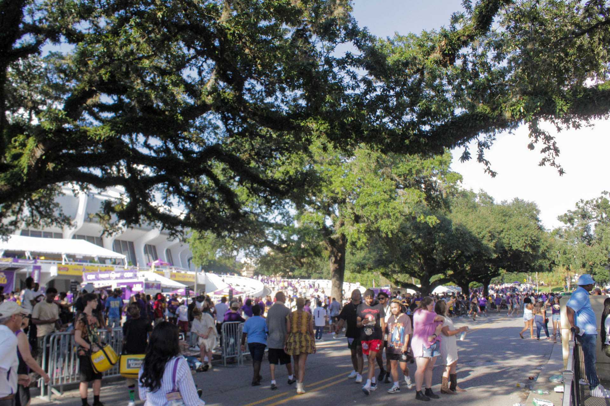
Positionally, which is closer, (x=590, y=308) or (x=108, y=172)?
(x=590, y=308)

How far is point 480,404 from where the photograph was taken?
7.65 m

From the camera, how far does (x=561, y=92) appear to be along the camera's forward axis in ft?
31.1

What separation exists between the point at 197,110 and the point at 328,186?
566 inches

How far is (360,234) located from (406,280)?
1487 inches

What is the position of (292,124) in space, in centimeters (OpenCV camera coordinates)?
(-28, -172, 1108)

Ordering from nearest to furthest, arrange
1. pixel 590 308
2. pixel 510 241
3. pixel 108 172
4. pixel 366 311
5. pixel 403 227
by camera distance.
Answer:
pixel 590 308 < pixel 366 311 < pixel 108 172 < pixel 403 227 < pixel 510 241

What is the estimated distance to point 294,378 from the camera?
10195mm

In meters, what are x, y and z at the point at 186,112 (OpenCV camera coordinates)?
(-2.65, -2.04, 11.43)

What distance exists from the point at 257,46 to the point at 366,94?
2584 mm

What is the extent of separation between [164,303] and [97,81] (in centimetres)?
1212

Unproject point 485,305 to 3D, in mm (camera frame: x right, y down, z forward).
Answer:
(15067, 8562, 42594)

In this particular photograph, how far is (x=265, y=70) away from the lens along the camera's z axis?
11.4 meters

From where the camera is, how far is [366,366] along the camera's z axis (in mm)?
11609

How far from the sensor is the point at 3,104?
36.1ft

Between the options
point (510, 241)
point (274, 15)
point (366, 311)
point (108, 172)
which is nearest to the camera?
point (366, 311)

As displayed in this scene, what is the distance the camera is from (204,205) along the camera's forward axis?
15.3 metres

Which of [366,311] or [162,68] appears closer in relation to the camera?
[366,311]

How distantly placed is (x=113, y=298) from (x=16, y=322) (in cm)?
1377

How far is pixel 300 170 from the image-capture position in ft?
77.2

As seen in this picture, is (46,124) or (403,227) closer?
(46,124)

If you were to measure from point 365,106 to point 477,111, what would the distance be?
7.52 ft

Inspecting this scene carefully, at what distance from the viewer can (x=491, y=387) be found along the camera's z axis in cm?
904
